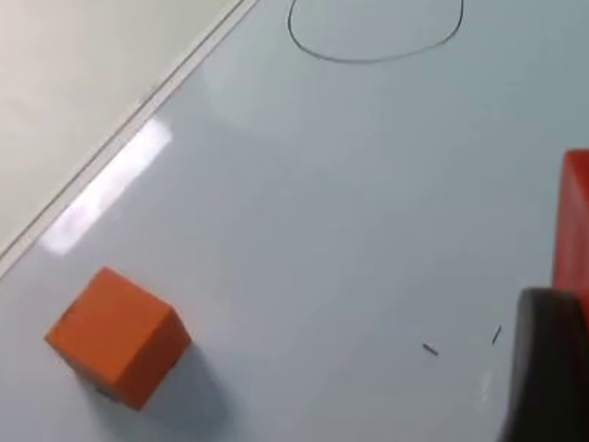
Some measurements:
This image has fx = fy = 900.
(1) Counting pixel columns from the left edge, does the orange cube at column 119, row 334 come before the middle column?
Solution: Yes
(2) Is the orange cube at column 119, row 334 lost if only the left half of the frame is kept?
Solution: No
